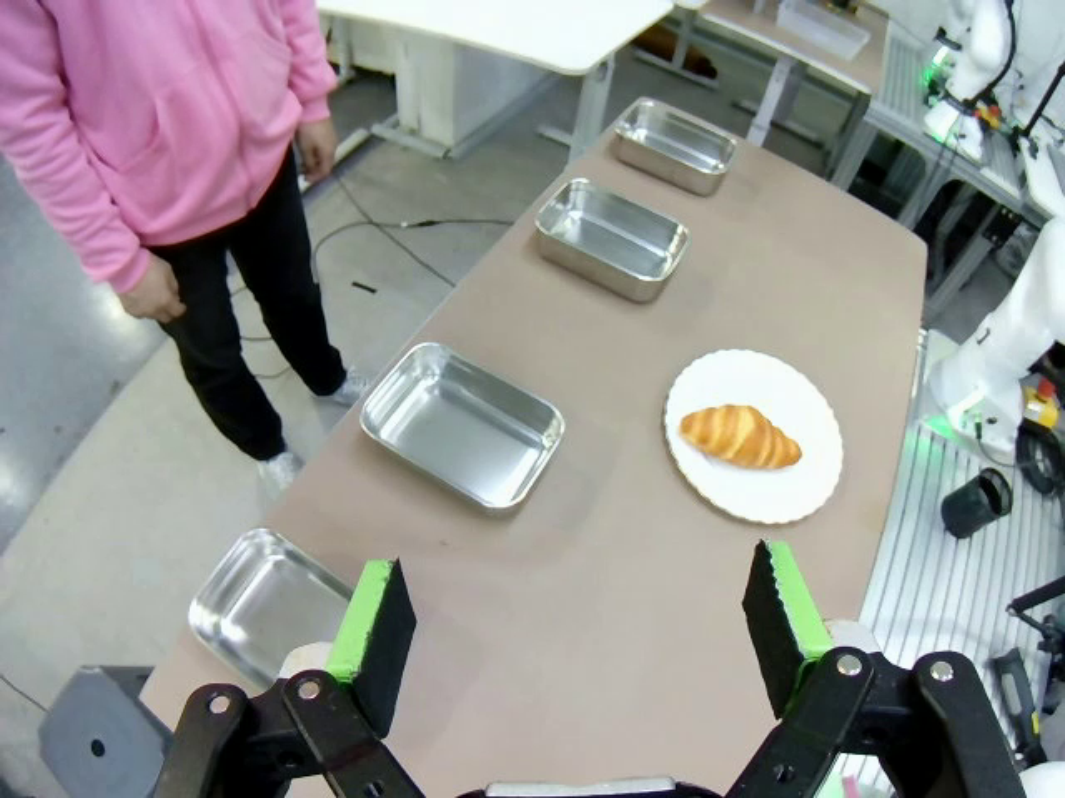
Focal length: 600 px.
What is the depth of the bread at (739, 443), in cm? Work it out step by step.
Real span ≈ 6.6 cm
Endpoints: (737, 466), (743, 406)
Span in pixels = √((743 − 737)² + (466 − 406)²) = 60 px
Distance = focal length × real span / span in pixels = 600 × 6.6 / 60 = 66.0 cm
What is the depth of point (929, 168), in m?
1.55
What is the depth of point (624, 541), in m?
0.60
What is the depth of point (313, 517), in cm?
57.5
